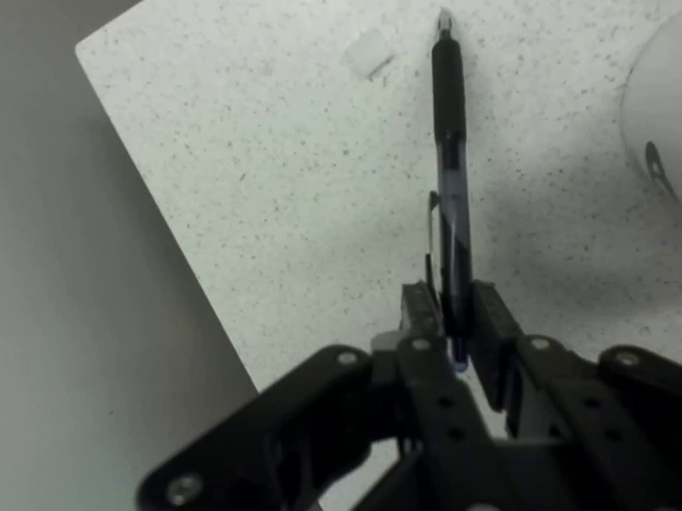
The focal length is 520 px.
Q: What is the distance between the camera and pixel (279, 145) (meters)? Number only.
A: 0.25
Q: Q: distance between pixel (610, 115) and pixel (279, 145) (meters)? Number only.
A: 0.14
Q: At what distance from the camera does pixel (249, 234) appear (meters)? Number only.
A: 0.27
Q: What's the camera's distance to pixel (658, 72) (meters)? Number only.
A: 0.17
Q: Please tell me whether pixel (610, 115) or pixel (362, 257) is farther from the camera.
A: pixel (362, 257)
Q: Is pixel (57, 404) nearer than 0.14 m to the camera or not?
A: No.
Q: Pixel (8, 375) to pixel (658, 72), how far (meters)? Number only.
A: 0.31
